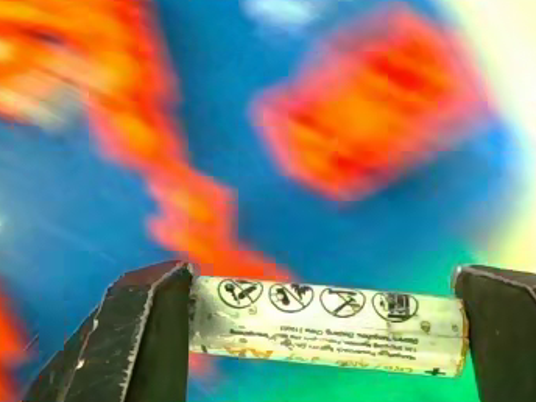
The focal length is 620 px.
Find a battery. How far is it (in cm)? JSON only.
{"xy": [327, 327], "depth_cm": 10.4}
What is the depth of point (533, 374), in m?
0.078
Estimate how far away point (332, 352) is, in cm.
10.3
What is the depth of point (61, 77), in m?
0.203
